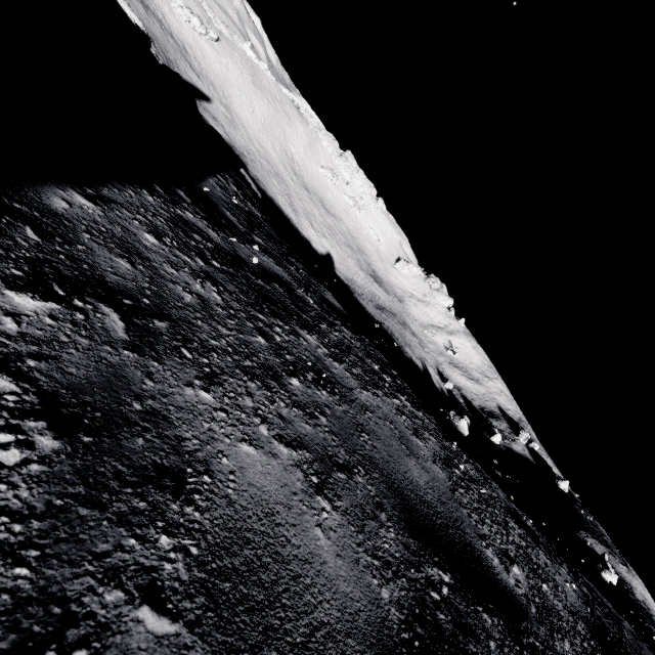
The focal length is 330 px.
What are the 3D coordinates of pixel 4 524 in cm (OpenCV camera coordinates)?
(-65, 40, 66)

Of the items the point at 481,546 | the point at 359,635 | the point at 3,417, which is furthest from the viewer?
the point at 481,546

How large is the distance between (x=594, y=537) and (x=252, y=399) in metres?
102

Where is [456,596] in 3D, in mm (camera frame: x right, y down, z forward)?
(671, 1391, 1696)

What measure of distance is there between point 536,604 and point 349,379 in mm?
2154

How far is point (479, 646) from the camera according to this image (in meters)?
1.54

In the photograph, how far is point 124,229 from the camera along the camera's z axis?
6.08 feet

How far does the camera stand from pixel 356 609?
45.3 inches

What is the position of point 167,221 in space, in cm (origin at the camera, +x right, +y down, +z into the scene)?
(-117, -78, 240)

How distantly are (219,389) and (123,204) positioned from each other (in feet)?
4.82

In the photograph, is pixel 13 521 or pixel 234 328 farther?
pixel 234 328

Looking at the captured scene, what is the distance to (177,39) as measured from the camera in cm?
7319

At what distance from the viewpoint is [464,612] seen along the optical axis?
1642 millimetres

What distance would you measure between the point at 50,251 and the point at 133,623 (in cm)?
131

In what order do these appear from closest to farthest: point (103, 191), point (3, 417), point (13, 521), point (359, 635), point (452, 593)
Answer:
point (13, 521)
point (3, 417)
point (359, 635)
point (452, 593)
point (103, 191)

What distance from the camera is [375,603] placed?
1235 millimetres

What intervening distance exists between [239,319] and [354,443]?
107cm

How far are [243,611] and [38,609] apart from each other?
1.53 feet

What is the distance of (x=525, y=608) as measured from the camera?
7.33ft

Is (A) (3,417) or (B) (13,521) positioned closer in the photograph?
(B) (13,521)

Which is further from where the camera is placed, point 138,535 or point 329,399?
point 329,399

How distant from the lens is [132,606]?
712 millimetres

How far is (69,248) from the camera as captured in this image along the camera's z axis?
1.40 meters
